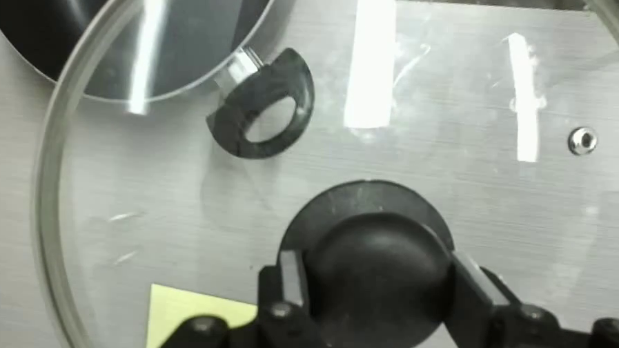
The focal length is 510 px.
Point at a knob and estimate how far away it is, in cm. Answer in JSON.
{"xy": [376, 270], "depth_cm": 15.0}
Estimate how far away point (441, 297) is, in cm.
15.4
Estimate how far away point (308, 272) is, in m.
0.16
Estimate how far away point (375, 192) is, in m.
0.17
